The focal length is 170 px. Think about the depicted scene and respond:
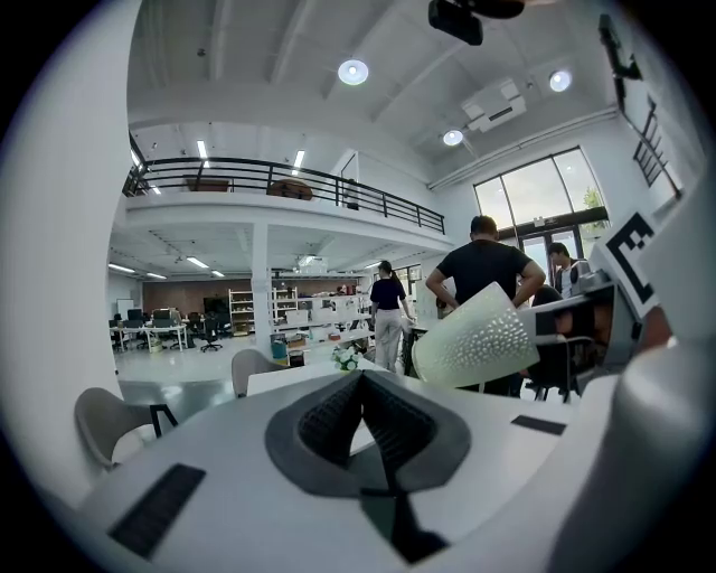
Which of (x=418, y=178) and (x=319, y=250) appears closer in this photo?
(x=319, y=250)

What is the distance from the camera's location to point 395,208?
4118 millimetres

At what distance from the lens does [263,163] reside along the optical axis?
8.126 ft

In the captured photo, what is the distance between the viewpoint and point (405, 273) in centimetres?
681.9

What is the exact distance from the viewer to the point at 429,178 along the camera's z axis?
498.6 centimetres

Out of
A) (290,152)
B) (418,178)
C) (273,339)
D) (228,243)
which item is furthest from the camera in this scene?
(418,178)

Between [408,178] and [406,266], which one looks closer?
[408,178]

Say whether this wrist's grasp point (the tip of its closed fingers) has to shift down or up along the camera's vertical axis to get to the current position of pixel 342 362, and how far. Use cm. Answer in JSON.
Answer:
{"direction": "down", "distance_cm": 28.7}

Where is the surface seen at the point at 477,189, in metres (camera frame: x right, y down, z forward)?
(3.881, -3.135, 4.324)

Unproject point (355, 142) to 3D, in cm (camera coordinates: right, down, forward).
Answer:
(-4.8, -383.9, 368.8)

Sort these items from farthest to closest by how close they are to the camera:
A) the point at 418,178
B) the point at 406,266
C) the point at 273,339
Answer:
the point at 406,266, the point at 418,178, the point at 273,339

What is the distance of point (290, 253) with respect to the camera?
467.8 cm

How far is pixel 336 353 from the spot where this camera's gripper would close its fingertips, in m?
0.73

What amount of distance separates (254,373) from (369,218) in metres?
3.15

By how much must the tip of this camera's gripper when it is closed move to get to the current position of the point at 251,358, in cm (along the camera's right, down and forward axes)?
(-80.1, 48.9, 97.6)

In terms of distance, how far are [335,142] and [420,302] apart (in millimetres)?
5645

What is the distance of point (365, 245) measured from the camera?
4555mm

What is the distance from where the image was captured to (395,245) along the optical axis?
4902 millimetres

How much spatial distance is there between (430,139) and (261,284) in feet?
19.39

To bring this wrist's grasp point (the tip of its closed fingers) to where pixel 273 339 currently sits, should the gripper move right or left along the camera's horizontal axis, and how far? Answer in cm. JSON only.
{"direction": "left", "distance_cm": 123.5}

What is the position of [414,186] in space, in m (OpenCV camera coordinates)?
(1.841, -3.215, 4.784)

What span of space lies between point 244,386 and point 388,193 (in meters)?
4.88

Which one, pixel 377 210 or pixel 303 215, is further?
pixel 377 210

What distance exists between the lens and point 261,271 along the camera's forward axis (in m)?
2.33

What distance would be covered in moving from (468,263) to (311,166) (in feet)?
19.59

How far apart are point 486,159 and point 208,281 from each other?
31.721ft

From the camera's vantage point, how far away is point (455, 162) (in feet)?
14.39
